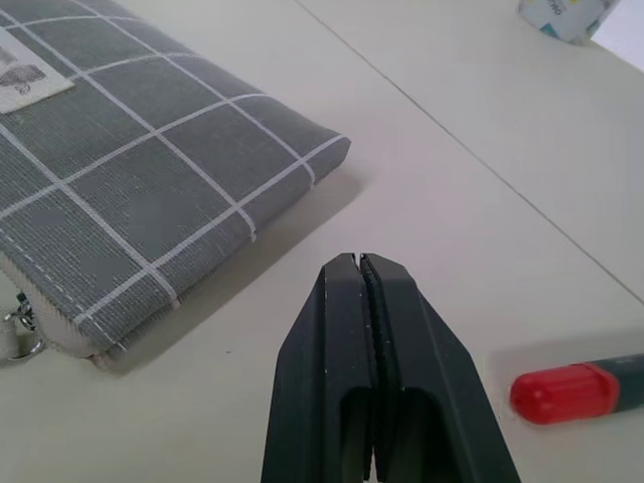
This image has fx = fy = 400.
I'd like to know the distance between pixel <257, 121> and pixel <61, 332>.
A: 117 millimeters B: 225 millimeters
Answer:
A
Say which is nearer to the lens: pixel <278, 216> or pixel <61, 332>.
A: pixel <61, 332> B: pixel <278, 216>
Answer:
A
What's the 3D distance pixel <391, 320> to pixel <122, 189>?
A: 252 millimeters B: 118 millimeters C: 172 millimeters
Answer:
B
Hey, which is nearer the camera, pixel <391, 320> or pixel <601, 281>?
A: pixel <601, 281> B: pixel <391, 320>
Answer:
B
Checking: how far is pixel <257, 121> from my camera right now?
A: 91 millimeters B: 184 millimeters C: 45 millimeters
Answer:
B
